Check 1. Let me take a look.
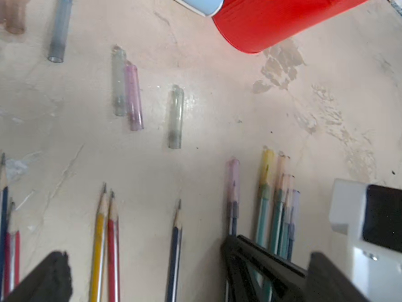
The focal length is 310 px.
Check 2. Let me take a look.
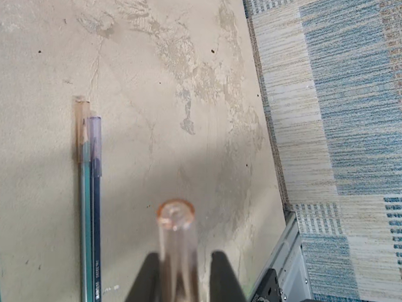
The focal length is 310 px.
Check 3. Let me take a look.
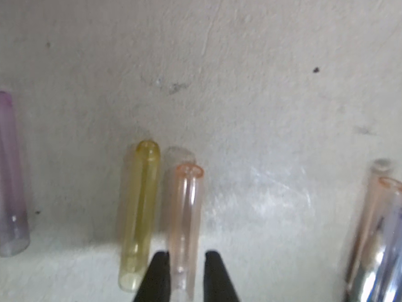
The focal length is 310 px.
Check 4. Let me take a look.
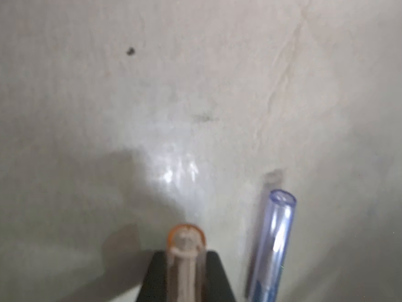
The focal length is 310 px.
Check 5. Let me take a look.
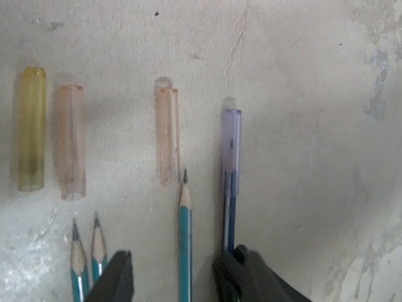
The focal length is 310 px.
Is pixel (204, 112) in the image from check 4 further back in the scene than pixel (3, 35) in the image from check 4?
Yes

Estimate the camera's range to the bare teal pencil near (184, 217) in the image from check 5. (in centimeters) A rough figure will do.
Around 18 cm.

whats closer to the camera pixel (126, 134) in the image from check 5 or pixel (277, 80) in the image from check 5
It looks like pixel (126, 134) in the image from check 5 is nearer.

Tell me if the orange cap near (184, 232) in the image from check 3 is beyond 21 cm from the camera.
No

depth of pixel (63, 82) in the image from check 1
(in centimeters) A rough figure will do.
Maybe 20 cm.

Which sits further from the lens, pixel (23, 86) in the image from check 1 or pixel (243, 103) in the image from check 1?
I'd go with pixel (243, 103) in the image from check 1.

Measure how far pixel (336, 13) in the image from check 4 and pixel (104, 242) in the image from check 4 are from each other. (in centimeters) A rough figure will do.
Somewhere around 10 cm.

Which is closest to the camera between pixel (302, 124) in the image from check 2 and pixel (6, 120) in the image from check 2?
Pixel (6, 120) in the image from check 2 is the nearer one.

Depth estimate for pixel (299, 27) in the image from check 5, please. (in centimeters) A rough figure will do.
I'd estimate 20 cm.

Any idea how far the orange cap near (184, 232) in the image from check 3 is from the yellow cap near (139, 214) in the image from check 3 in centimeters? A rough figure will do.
roughly 2 cm

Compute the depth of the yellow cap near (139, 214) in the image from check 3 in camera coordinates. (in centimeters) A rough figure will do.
I'd say 11 cm.

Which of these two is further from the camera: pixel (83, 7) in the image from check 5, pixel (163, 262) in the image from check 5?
Pixel (163, 262) in the image from check 5, it's more distant.

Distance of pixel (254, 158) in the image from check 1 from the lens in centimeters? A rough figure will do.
Somewhere near 32 cm.

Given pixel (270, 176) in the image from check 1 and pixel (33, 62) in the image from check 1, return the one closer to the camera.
Pixel (33, 62) in the image from check 1, it seems.

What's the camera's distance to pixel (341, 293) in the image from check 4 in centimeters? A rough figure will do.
Approximately 17 cm.

